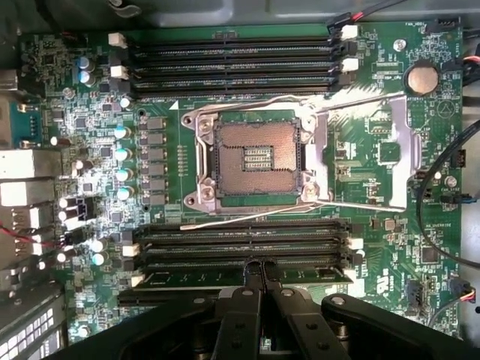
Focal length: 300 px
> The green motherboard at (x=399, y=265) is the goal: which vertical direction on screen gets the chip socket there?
down
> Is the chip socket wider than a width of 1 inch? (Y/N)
Y
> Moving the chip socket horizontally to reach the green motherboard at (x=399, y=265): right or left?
right
